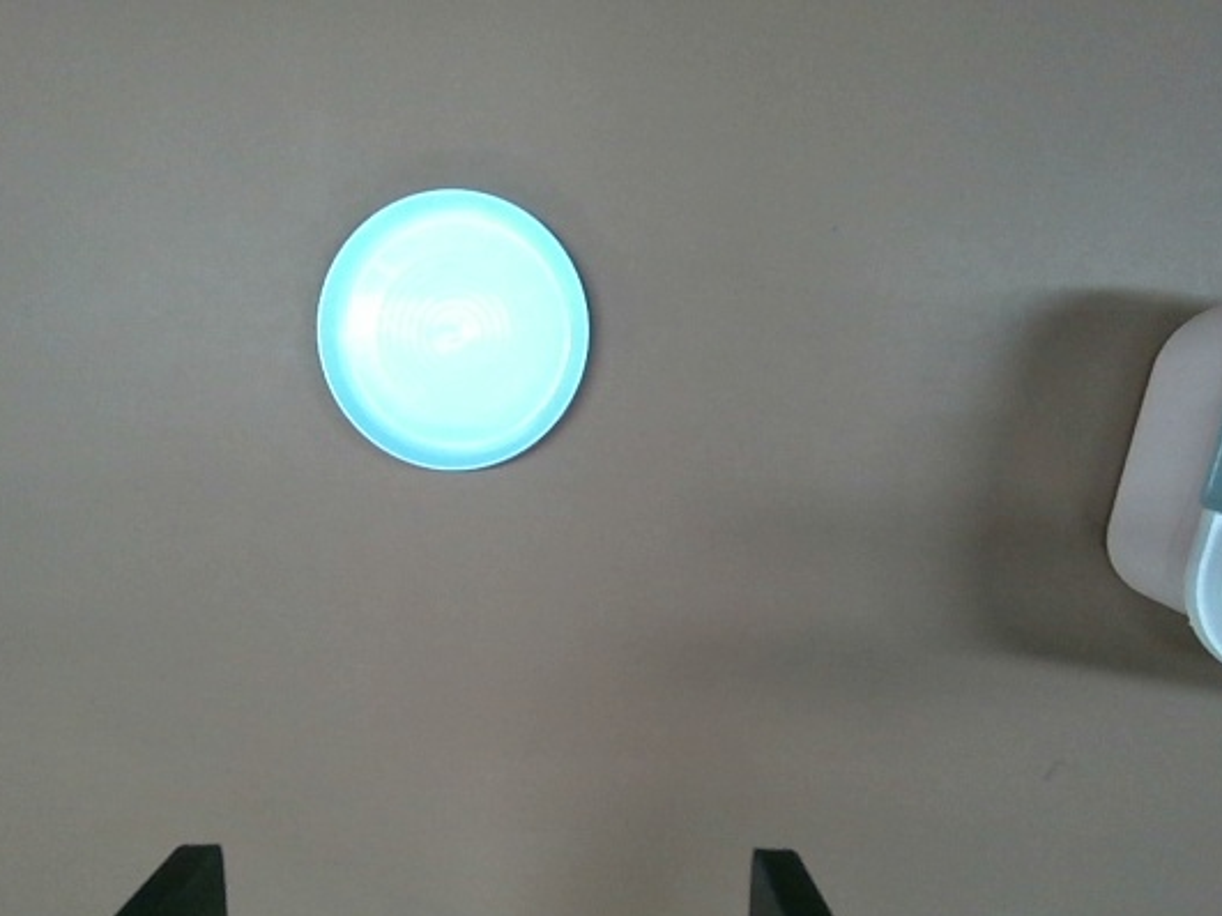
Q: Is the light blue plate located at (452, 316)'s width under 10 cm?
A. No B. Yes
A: A. No
